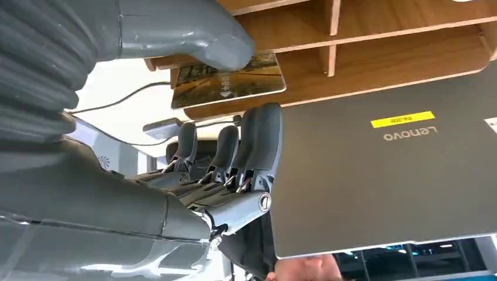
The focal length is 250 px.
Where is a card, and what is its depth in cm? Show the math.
Location: (234, 79)
Edge pixels: (173, 87), (281, 71)
Apparent span = √((281 - 173)² + (87 - 71)²) = 109 px
True span ≈ 5.6 cm
Depth = focal length × true span / apparent span = 250 × 5.6 / 109 = 12.8 cm
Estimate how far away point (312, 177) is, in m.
0.305
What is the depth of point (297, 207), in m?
0.286
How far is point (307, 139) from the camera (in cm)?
34.2
